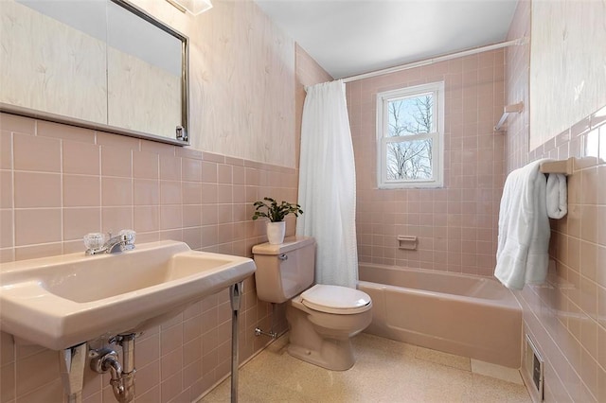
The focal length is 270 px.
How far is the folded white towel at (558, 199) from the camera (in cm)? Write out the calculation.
Opposite edges: (556, 173), (556, 219)
True size: about 17.6 cm
Size in pixels = 219 - 173 = 46 px
Depth = focal length * true size / size in pixels = 270 * 17.6 / 46 = 103.3 cm
